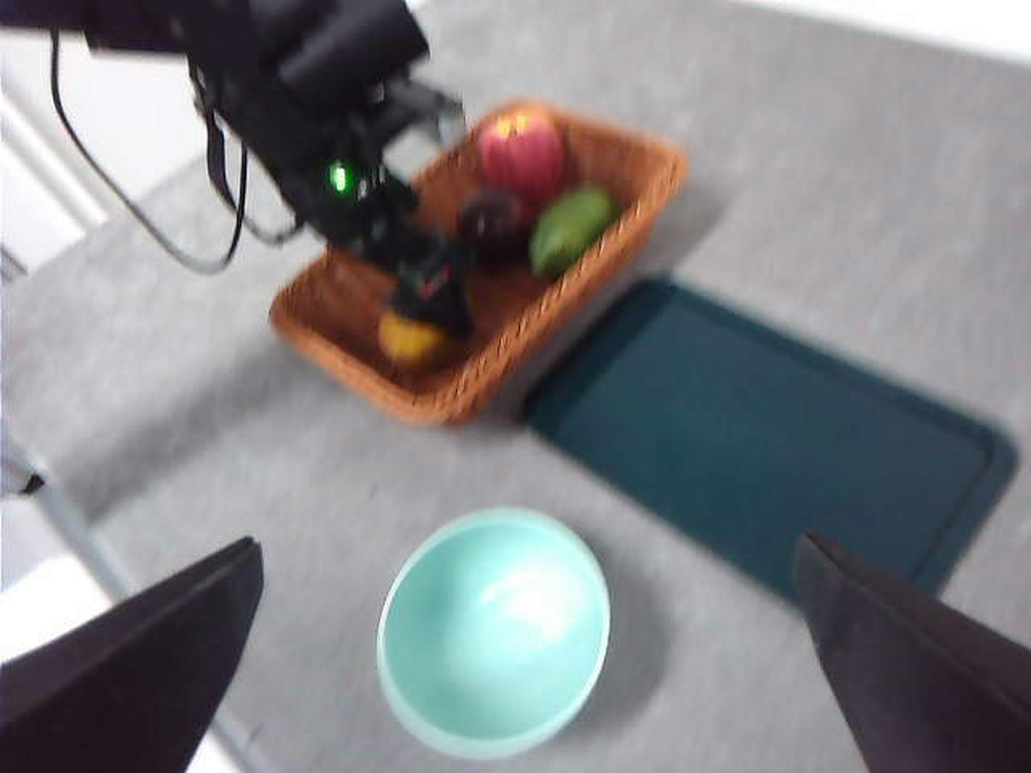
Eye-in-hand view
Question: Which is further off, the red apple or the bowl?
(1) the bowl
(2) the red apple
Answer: 2

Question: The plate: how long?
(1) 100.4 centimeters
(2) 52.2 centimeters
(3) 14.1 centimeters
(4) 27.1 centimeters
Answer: 4

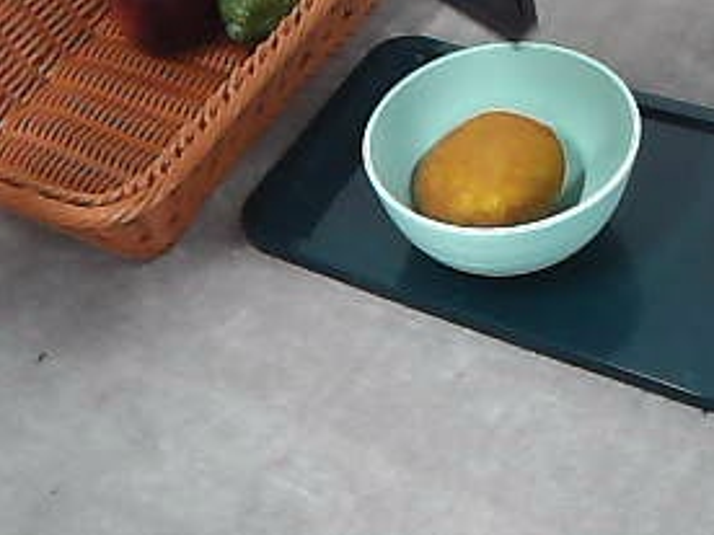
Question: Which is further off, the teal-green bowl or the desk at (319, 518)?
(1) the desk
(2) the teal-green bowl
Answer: 2

